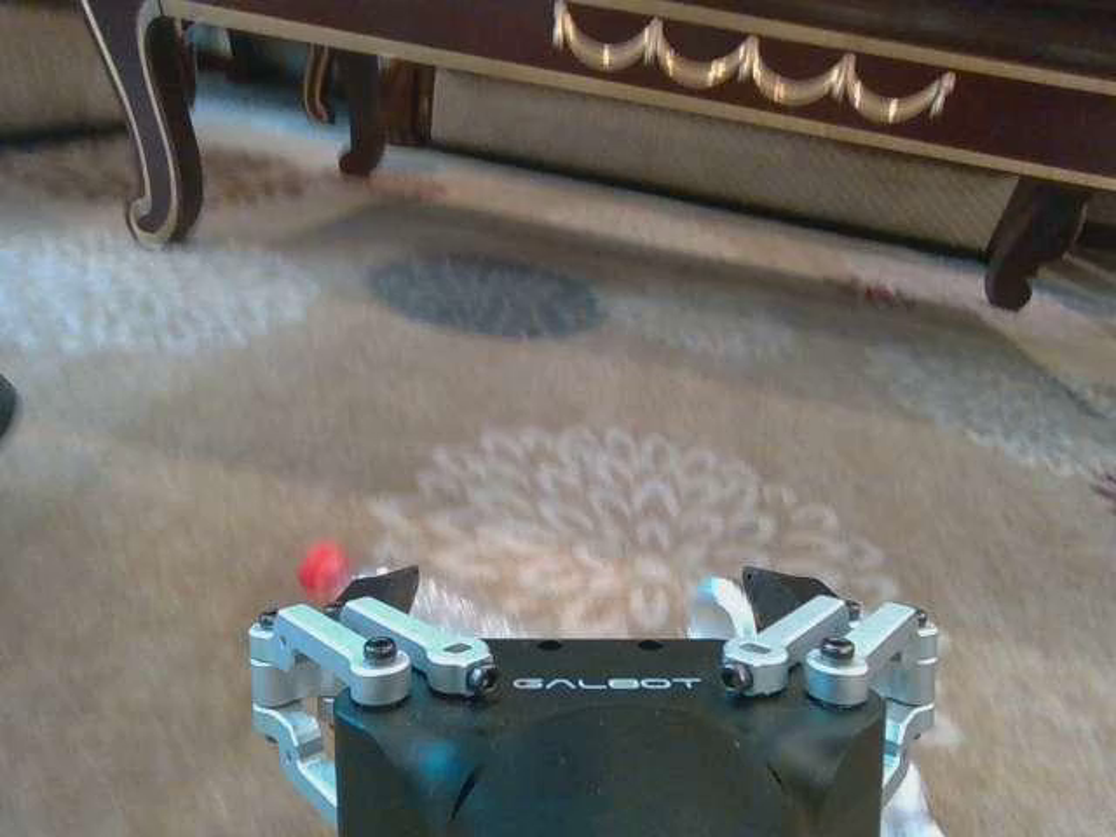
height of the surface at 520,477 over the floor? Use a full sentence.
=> Measured up from the floor, the surface at 520,477 is at 0 millimeters.
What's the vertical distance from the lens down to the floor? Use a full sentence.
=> The camera is 349 millimeters above the floor.
